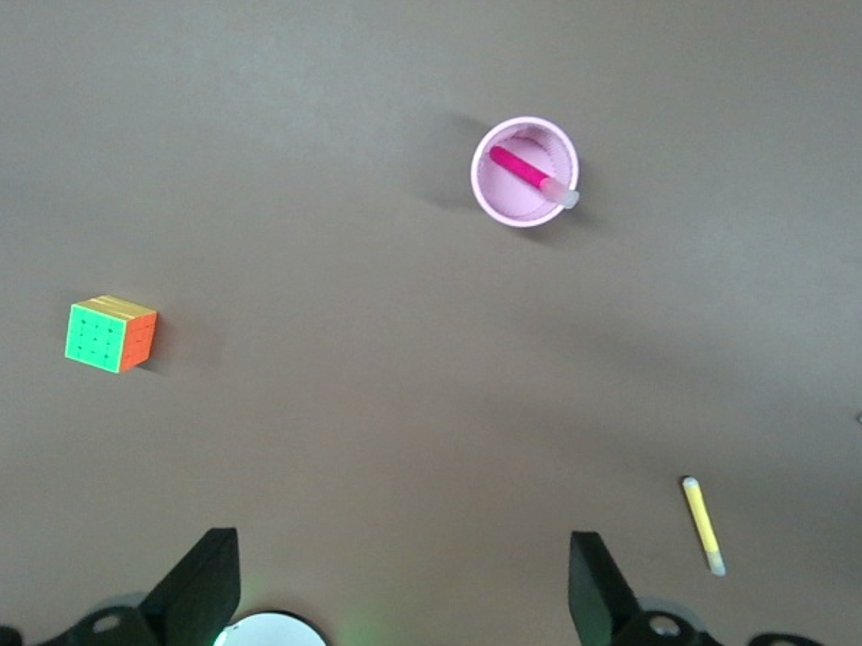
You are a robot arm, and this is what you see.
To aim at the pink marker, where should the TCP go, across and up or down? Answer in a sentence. I'd say 10.1 cm to the right and 17.9 cm up.
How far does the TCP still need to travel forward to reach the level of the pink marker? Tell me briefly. Roughly 33.4 cm.
